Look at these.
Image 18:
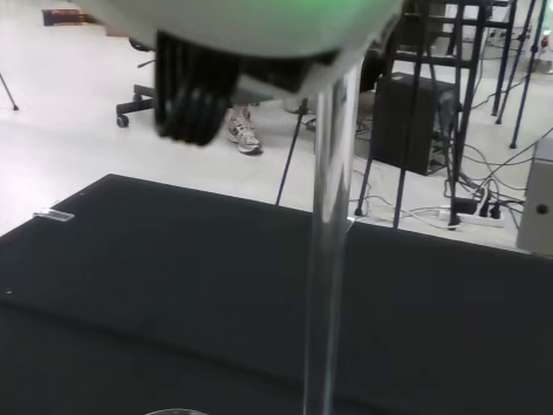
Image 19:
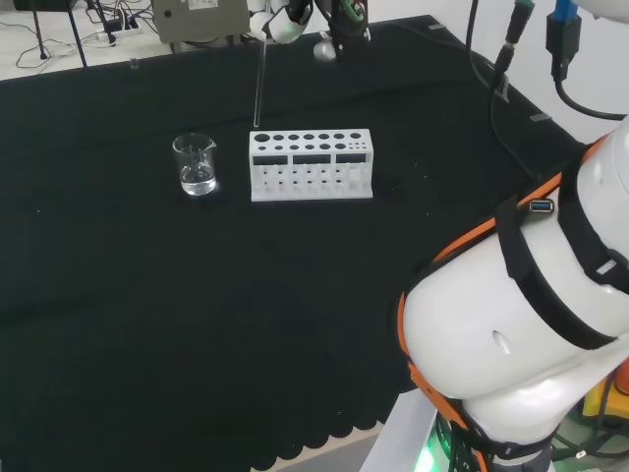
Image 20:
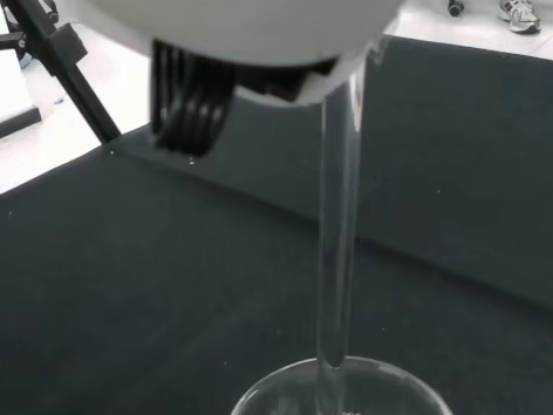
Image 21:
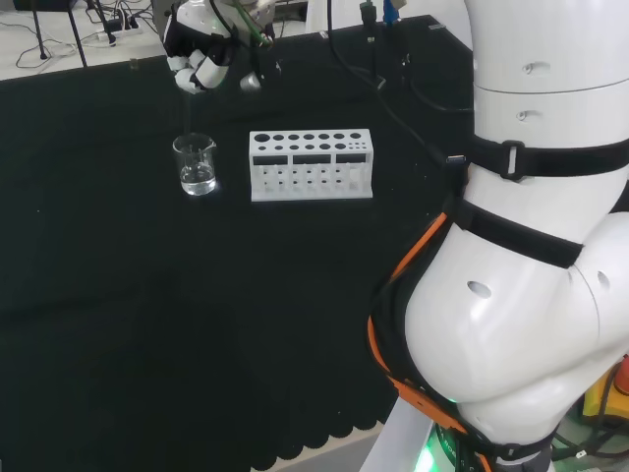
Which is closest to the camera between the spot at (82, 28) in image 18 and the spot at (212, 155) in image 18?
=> The spot at (212, 155) in image 18
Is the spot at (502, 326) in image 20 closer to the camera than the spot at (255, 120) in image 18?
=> Yes
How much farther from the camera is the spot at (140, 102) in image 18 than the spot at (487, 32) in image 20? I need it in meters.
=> 0.74 m
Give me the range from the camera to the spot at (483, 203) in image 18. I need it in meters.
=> 2.83 m
